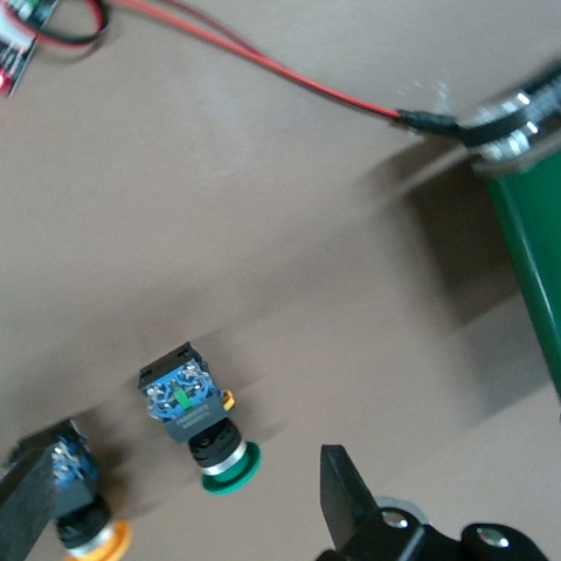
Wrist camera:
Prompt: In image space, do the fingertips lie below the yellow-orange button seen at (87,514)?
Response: no

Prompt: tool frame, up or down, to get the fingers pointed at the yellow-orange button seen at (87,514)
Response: down

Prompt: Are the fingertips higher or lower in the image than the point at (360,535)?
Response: higher

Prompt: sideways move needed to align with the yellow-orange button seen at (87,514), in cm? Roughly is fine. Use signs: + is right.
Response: -6

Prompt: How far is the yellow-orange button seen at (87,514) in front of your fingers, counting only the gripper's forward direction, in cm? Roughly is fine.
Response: 7

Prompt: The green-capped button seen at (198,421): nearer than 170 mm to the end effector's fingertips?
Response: yes

